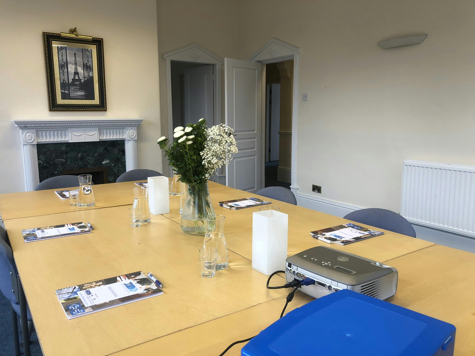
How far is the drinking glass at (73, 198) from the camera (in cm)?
230.9
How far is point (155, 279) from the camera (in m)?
1.21
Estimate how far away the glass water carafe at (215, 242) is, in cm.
131.5
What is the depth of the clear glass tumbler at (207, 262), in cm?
126.8
